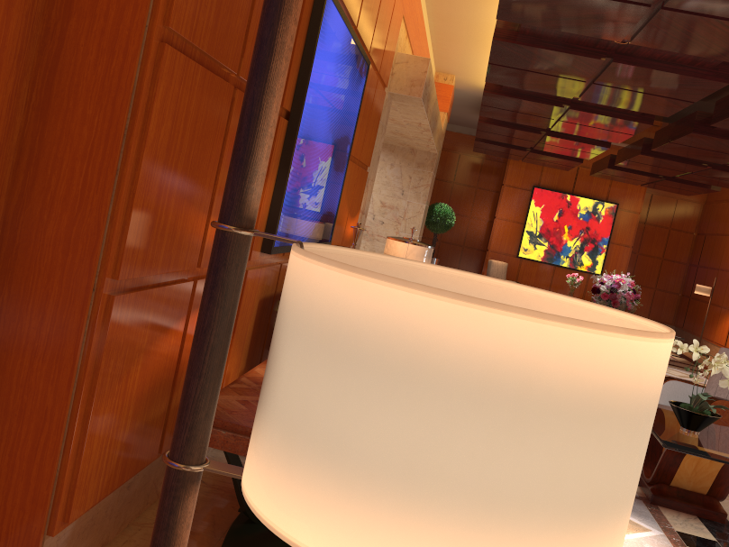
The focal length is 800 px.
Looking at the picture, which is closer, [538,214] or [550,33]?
[550,33]

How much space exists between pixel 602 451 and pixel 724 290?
61.6 ft

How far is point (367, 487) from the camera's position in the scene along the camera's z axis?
51cm

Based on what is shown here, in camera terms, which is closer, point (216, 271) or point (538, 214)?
point (216, 271)

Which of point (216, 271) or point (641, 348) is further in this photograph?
point (216, 271)

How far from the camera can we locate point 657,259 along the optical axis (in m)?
20.8

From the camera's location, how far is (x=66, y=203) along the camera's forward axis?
2.41 meters

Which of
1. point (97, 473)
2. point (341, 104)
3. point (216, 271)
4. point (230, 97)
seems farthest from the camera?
point (341, 104)

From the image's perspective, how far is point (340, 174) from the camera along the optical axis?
233 inches

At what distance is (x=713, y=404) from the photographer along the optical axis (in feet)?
21.3

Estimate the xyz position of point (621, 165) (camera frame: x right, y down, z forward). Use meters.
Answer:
(4.75, -2.00, 14.85)

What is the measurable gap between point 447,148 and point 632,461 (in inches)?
832

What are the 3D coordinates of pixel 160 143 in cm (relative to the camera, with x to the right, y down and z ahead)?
(-66, -42, 257)

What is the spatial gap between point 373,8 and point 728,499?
4.43m

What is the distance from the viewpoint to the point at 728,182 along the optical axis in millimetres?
14003

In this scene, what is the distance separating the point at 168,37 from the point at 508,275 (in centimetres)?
1712

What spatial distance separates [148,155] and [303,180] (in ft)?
7.20

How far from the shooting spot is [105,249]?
2434mm

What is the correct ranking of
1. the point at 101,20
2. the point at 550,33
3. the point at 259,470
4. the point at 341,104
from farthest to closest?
the point at 550,33 → the point at 341,104 → the point at 101,20 → the point at 259,470

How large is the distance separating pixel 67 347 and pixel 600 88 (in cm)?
742

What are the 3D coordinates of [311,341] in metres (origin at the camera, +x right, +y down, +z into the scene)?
(-0.04, 0.05, 0.54)

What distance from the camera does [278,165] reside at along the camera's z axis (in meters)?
4.20

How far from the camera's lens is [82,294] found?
7.94 feet
